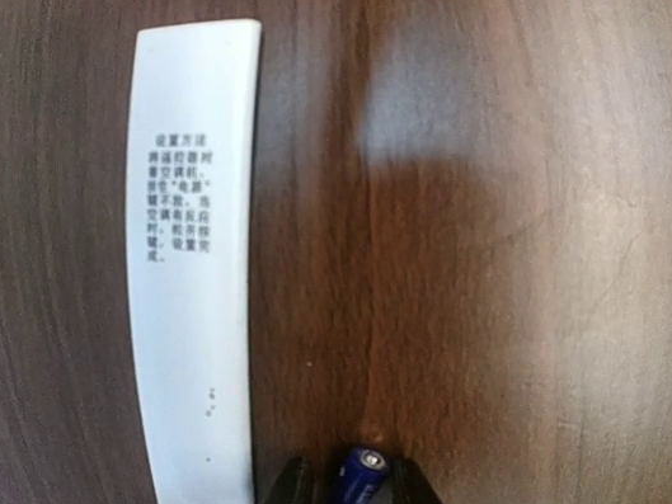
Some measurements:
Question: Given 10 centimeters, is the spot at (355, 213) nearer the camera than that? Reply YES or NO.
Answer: YES

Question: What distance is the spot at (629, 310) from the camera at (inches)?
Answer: 3.2 inches

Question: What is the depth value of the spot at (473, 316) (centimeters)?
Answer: 8.6 centimeters

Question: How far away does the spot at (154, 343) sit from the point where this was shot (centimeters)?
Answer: 9.0 centimeters

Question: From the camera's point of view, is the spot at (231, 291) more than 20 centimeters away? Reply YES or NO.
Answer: NO

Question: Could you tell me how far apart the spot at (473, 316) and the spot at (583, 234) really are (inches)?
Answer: 1.2 inches

